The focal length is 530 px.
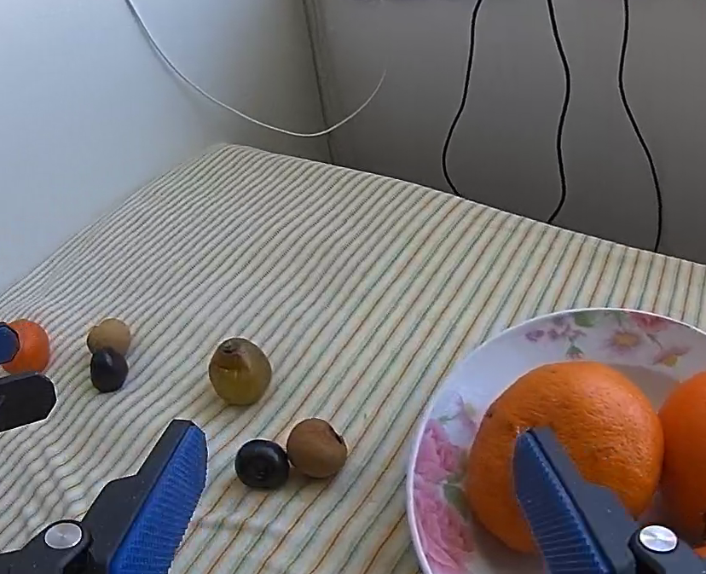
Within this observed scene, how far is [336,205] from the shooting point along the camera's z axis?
39.7 cm

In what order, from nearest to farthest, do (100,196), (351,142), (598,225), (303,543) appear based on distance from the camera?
(303,543) → (100,196) → (598,225) → (351,142)

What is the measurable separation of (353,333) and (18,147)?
31.7 cm

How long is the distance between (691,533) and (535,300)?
0.169m

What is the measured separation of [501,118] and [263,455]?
0.397 metres

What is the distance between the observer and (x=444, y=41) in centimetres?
47.1

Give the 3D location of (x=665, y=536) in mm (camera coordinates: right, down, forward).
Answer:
(52, 41, 68)

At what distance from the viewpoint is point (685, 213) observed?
1.426ft

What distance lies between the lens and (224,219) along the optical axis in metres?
0.404

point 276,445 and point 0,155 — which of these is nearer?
point 276,445

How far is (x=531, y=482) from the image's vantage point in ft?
0.333

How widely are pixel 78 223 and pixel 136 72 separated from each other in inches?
5.89

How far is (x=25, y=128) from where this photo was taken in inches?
14.09

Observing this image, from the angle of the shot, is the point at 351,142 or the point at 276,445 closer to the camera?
the point at 276,445

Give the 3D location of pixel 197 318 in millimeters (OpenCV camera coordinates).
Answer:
(-98, 20, 322)

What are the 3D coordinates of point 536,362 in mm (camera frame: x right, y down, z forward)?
(86, 35, 233)

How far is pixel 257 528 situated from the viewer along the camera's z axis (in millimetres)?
208

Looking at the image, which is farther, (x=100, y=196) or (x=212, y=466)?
(x=100, y=196)

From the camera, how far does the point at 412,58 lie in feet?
1.654

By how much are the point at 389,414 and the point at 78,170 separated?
0.351 m

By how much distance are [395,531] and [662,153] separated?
409 mm

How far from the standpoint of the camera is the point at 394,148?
0.588 m

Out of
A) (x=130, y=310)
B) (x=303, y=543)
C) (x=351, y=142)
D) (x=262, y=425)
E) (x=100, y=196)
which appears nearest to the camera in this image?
(x=303, y=543)
